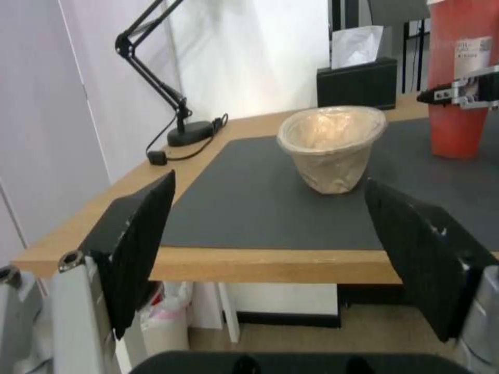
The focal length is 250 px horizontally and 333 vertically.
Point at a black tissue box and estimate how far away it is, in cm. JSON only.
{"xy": [368, 84], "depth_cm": 65.1}
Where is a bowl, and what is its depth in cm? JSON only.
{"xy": [330, 157], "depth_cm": 29.4}
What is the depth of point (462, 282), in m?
0.07
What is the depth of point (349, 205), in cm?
33.6
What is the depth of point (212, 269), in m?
0.31
